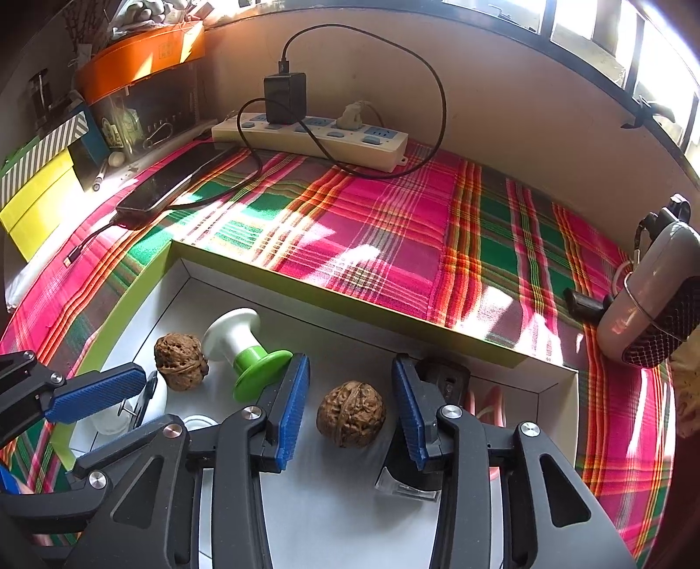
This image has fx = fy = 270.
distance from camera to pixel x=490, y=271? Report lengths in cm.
18.5 cm.
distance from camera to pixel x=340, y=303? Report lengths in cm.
12.0 cm.
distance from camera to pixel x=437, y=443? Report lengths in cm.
6.6 cm.
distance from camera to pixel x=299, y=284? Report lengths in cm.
12.1 cm.
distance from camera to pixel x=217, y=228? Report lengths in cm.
19.0 cm.
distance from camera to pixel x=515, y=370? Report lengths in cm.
11.3 cm.
